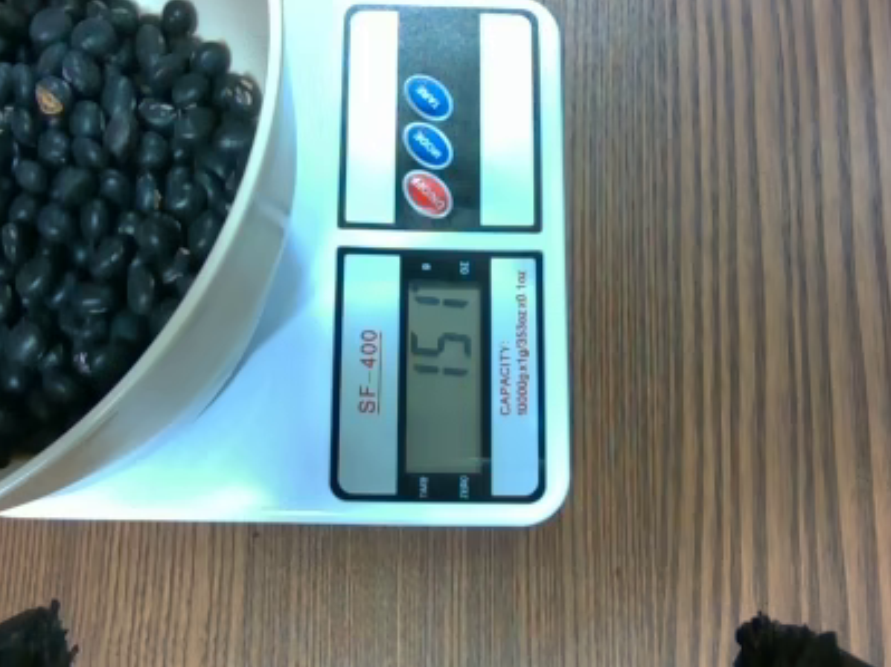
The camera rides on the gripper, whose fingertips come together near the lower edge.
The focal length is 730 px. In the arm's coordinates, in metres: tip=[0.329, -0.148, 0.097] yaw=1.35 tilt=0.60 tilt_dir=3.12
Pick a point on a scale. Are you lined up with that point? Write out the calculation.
Scale: at (385, 420)
Where the gripper would land, going straight down: (471, 573)
Gap right in the picture: about -0.021 m
Gap up in the picture: about 0.040 m
Picture right, in the arm's axes = (cos(yaw), sin(yaw)) = (cos(1.35), sin(1.35)) = (0.219, 0.976)
Picture up, in the arm's axes = (-sin(yaw), cos(yaw)) = (-0.976, 0.219)
Move = gap right * picture right + gap up * picture up = -0.021 * (0.219, 0.976) + 0.040 * (-0.976, 0.219) = (-0.044, -0.012) m
Target = tip + move = (0.329, -0.148) + (-0.044, -0.012) = (0.285, -0.160) m
Distance to move = sqrt((-0.044)^2 + (-0.012)^2) = 0.046 m
Lined up (within 0.02 m)? 0.046 >= 0.02, so no
